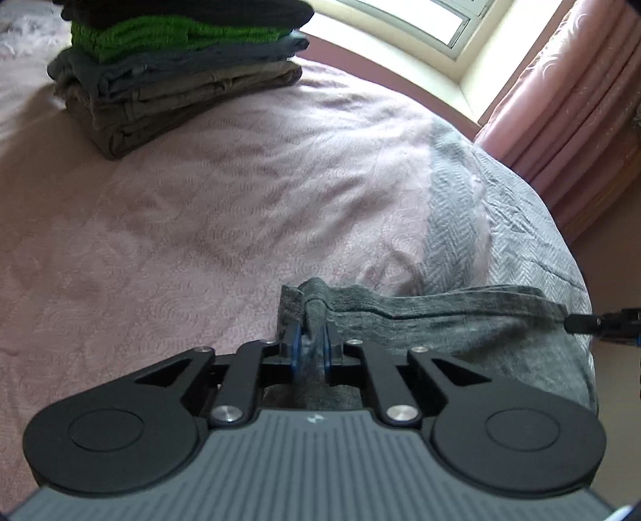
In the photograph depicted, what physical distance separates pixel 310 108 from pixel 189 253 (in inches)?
10.19

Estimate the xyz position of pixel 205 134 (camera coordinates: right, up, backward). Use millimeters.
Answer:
(-118, 125, -287)

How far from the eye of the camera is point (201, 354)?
0.086m

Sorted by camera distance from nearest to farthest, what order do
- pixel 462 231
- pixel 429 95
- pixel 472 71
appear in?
pixel 462 231
pixel 429 95
pixel 472 71

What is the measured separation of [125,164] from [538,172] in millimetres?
1195

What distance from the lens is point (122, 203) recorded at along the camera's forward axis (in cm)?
21.6

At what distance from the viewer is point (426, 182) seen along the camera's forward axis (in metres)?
0.317

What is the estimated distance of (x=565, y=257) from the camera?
1.049 feet

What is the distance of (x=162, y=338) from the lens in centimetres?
16.6

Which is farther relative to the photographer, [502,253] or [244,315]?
[502,253]

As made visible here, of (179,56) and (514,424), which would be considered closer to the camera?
(514,424)

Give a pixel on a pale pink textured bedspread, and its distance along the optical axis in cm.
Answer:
(200, 209), 23.2 cm

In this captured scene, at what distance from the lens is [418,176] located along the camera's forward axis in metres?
0.320

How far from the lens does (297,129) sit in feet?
1.058

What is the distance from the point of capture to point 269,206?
24.8 centimetres

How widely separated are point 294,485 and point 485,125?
1154 millimetres

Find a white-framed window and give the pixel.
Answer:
[421,20]

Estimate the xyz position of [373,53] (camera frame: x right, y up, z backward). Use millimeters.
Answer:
(233, 777, -959)

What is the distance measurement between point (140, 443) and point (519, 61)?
1222mm
